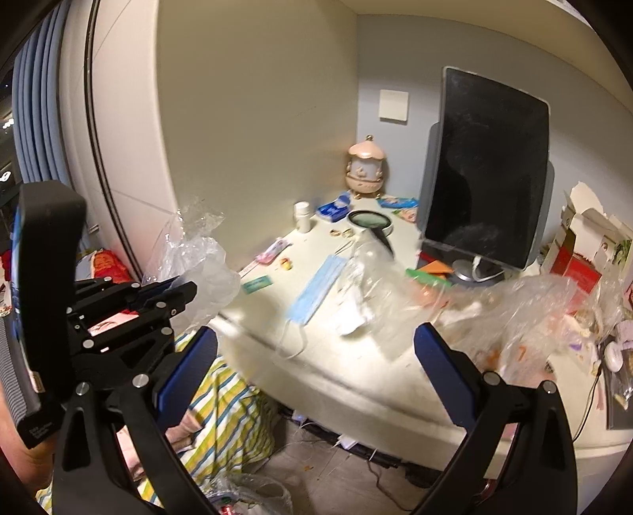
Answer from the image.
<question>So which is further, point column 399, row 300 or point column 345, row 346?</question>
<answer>Point column 399, row 300, it's more distant.</answer>
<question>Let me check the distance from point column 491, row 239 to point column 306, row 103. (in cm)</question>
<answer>Straight line: 44.1 centimeters.</answer>
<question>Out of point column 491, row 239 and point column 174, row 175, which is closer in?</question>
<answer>I'd say point column 174, row 175.</answer>
